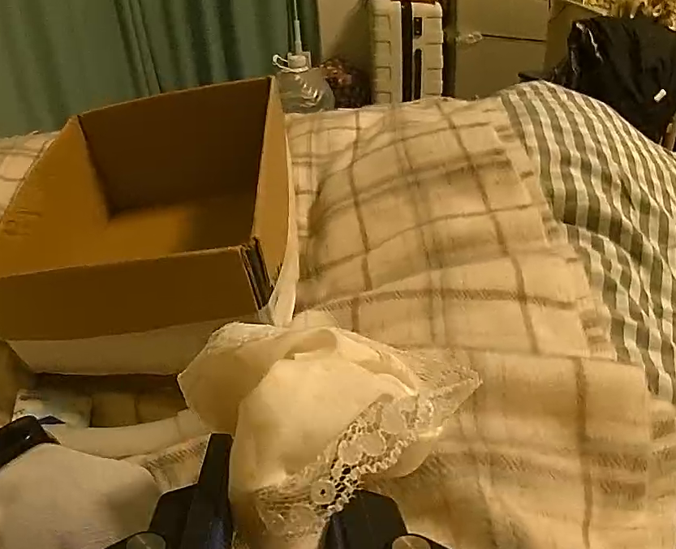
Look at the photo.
How far from the camera would you say the plaid bed blanket at pixel (480, 233) is, in m? Digits only.
=> 0.332
Find the depth of the open corrugated cardboard box at pixel (148, 233). I need it in m. Digits only.
=> 0.422
distance from camera to the point at (85, 85), in m? Digits only.
=> 1.753
depth of the point at (589, 515)
I need it in m. Digits only.
=> 0.155
